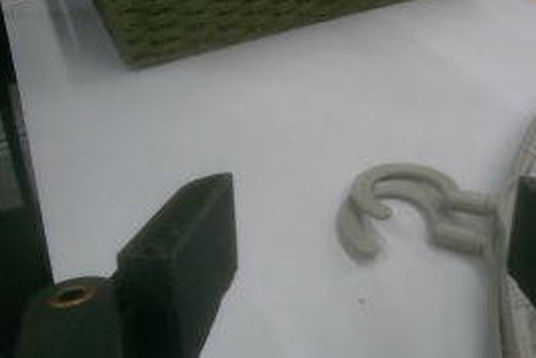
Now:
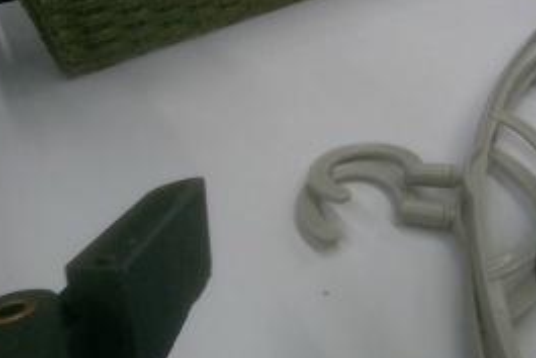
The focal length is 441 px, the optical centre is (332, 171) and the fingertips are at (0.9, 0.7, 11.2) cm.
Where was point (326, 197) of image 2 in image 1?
[367, 211]
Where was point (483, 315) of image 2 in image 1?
[507, 339]
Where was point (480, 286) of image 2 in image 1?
[505, 311]
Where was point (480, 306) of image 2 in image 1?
[504, 329]
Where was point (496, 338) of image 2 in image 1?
out of view
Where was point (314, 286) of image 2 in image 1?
[351, 294]
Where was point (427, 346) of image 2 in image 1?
out of view
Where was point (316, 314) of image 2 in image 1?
[352, 320]
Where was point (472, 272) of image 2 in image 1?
[498, 297]
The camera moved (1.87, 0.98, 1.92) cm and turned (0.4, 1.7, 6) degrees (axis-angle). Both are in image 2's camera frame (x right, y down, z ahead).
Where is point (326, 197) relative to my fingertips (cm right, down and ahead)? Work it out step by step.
In image 1: (367, 211)
Lens distortion: small
Corrected for the turn = (367, 211) rotated by (-0.4, -1.7, -6) degrees = (358, 211)
Parallax in x = 358 - 326 = 32 px
Pixels from centre = 358 - 332 = 26 px
Depth = (focal length · move right - pixels from centre · move ahead) / parallax = (441 · 1.87 - 26 · 1.92) / 32 = (824.67 - 49.92) / 32 = 774.75 / 32 = 24.2 cm
Right of the camera = (x - centre x) · depth / focal length = (326 - 332) · 24.2 / 441 = -0.3 cm
Down from the camera = (y - centre y) · depth / focal length = (197 - 171) · 24.2 / 441 = 1.4 cm
From the fingertips = (right, down, depth) - fingertips = (-0.3, 1.4, 24.2) - (0.9, 0.7, 11.2) = (-1.2, 0.7, 13.0) cm
Between the fingers? no
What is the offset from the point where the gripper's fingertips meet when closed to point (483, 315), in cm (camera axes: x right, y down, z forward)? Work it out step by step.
In image 1: (507, 339)
Lens distortion: small
Corrected for the turn = (507, 339) rotated by (-0.4, -1.7, -6) degrees = (509, 322)
Parallax in x = 509 - 483 = 26 px
Pixels from centre = 509 - 332 = 177 px
Depth = (focal length · move right - pixels from centre · move ahead) / parallax = (441 · 1.87 - 177 · 1.92) / 26 = (824.67 - 339.84) / 26 = 484.83 / 26 = 18.6 cm
Right of the camera = (x - centre x) · depth / focal length = (483 - 332) · 18.6 / 441 = 6.4 cm
Down from the camera = (y - centre y) · depth / focal length = (315 - 171) · 18.6 / 441 = 6.1 cm
From the fingertips = (right, down, depth) - fingertips = (6.4, 6.1, 18.6) - (0.9, 0.7, 11.2) = (5.5, 5.4, 7.4) cm
Between the fingers? no
